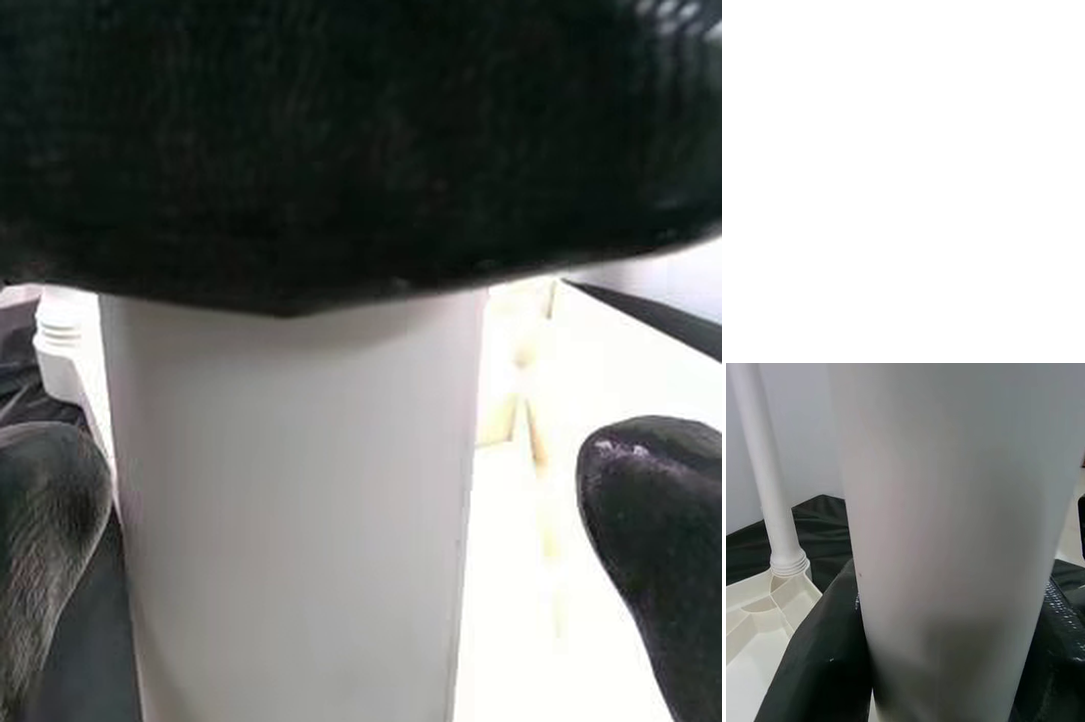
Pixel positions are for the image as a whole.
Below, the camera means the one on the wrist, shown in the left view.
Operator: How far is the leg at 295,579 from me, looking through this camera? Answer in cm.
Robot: 8.2
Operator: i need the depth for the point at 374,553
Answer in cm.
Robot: 8.4
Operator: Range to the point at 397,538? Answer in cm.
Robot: 8.6
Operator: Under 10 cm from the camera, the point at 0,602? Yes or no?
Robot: yes
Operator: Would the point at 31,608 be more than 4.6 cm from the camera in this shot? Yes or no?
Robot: yes
